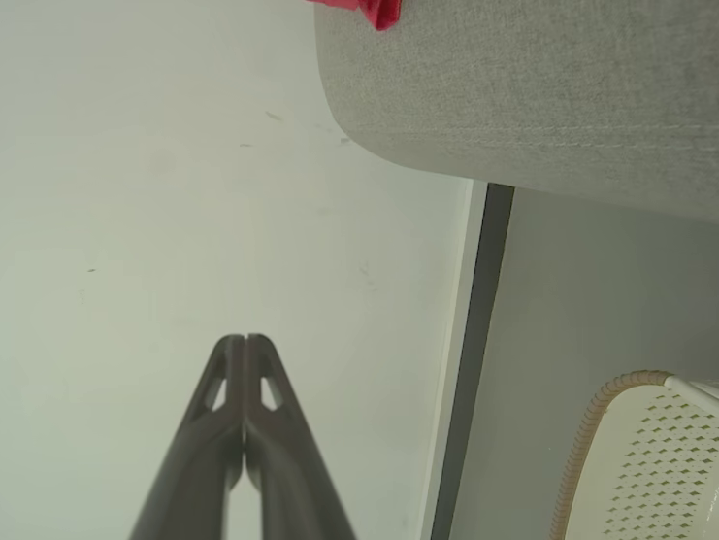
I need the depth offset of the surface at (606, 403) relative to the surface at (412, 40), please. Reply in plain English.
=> 14.2 cm more distance.
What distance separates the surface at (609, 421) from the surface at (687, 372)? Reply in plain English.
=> I get 14.3 cm.
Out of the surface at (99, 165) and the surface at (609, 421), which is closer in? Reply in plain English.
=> That's the surface at (609, 421).
